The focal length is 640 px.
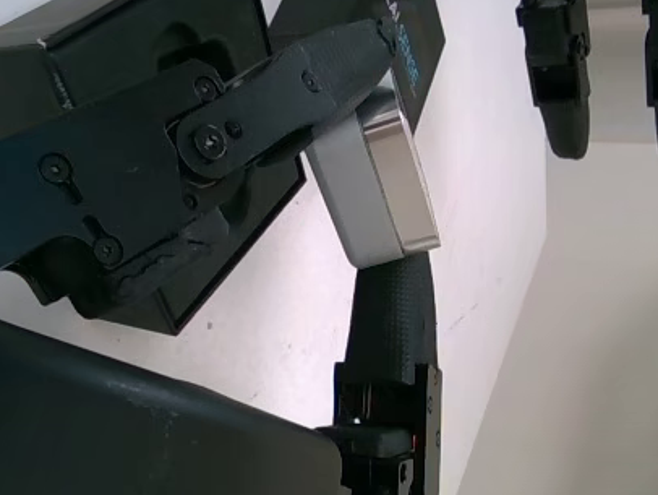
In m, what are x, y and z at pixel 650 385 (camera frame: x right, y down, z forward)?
(0.465, 0.200, 0.937)

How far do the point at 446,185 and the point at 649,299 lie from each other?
0.693 meters

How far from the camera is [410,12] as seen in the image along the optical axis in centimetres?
31.8

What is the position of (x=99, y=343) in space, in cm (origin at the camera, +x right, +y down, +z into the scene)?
(-7.9, 3.3, 21.3)

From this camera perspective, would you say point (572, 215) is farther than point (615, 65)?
No

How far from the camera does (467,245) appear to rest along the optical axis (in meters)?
0.592

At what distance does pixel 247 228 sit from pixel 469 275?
43.3cm

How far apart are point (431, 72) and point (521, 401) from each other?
729mm

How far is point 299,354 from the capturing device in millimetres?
339

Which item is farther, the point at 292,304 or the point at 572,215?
the point at 572,215

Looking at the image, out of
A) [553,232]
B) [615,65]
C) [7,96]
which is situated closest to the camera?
[7,96]

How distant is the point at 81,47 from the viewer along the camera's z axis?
148 mm

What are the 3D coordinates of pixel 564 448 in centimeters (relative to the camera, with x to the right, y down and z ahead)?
(32.8, 28.0, 89.1)

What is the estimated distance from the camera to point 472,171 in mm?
575

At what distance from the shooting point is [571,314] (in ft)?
3.486

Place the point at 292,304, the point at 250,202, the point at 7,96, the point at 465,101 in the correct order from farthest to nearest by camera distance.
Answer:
the point at 465,101 → the point at 292,304 → the point at 250,202 → the point at 7,96

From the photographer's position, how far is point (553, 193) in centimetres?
129.2

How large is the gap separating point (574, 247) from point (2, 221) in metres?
1.199

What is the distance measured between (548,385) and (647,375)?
139 mm

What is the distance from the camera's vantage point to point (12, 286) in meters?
0.179

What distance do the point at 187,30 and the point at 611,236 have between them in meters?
1.128

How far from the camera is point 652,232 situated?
1.152m

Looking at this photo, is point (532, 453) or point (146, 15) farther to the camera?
point (532, 453)
